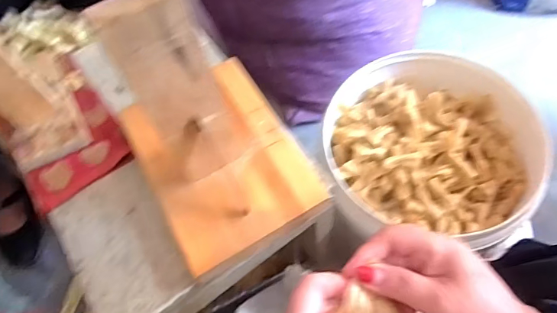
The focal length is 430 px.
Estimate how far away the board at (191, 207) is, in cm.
42.5
